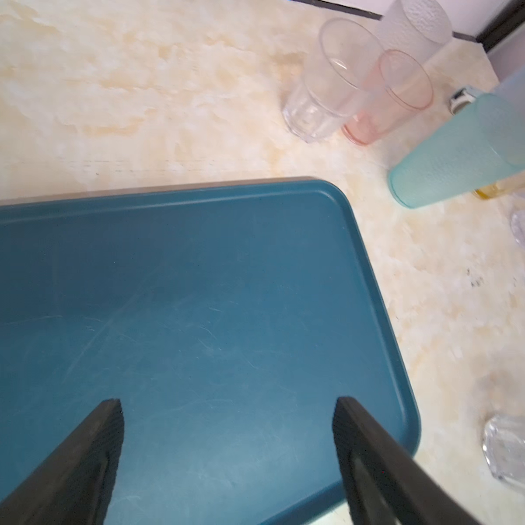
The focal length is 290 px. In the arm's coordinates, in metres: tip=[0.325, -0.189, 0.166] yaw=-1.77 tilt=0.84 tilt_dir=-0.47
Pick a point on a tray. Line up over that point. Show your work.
Tray: at (198, 305)
Where the gripper would land: (167, 384)
Gap right in the image ≈ 0.024 m
Gap up in the image ≈ 0.059 m
Image right, in the arm's axes = (cos(yaw), sin(yaw)) = (cos(-1.77), sin(-1.77)) = (-0.198, -0.980)
Image up, in the arm's axes = (-sin(yaw), cos(yaw)) = (0.980, -0.198)
Move = gap right * image right + gap up * image up = 0.024 * (-0.198, -0.980) + 0.059 * (0.980, -0.198) = (0.053, -0.035) m
Target = tip + move = (0.325, -0.189) + (0.053, -0.035) = (0.378, -0.224) m
Length of the move = sqrt(0.053^2 + (-0.035)^2) = 0.064 m
Already lined up (within 0.02 m)? 0.064 >= 0.02, so no
